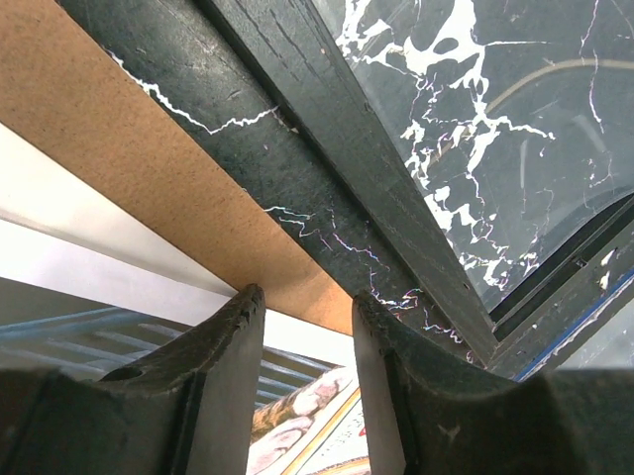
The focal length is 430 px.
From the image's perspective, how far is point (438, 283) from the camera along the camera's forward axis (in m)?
0.209

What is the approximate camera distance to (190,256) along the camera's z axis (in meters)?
0.130

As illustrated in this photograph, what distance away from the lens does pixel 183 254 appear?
0.129 m

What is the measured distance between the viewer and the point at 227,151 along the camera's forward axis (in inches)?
4.70

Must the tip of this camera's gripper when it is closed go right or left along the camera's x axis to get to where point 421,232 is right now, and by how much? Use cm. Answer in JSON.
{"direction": "right", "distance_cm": 4.8}

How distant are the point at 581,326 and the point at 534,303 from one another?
11.6cm

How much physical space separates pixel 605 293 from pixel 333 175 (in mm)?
320

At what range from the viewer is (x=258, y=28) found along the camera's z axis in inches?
4.11

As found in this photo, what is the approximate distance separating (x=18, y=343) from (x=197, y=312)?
51 mm

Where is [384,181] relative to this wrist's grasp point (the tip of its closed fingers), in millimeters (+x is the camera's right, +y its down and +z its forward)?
(28, -39, 5)

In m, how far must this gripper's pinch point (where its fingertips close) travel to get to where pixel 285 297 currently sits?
0.015

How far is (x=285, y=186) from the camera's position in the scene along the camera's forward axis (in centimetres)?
13.6

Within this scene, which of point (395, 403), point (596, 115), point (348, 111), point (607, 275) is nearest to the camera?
point (395, 403)

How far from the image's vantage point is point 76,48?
0.089m

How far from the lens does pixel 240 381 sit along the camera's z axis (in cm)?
9.7

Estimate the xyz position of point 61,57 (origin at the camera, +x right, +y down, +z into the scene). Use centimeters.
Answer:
(-5.3, -3.7, 8.8)

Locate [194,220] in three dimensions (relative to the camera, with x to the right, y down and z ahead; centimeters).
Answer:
(-3.6, -0.5, 12.4)

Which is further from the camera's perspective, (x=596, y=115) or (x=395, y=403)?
(x=596, y=115)

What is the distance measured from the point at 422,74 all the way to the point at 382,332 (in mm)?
86

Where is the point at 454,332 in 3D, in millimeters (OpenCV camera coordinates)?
(81, 56, 252)

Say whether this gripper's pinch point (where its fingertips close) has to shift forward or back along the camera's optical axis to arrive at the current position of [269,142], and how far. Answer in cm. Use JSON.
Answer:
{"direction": "back", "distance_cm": 2.4}

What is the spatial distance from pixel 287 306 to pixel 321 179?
5.2 centimetres

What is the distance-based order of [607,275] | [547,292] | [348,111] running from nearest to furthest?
[348,111], [547,292], [607,275]

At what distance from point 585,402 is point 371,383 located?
0.215 ft

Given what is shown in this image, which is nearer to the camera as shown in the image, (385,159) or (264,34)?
(264,34)

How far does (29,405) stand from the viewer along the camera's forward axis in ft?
0.103

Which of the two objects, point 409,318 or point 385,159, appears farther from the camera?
point 409,318
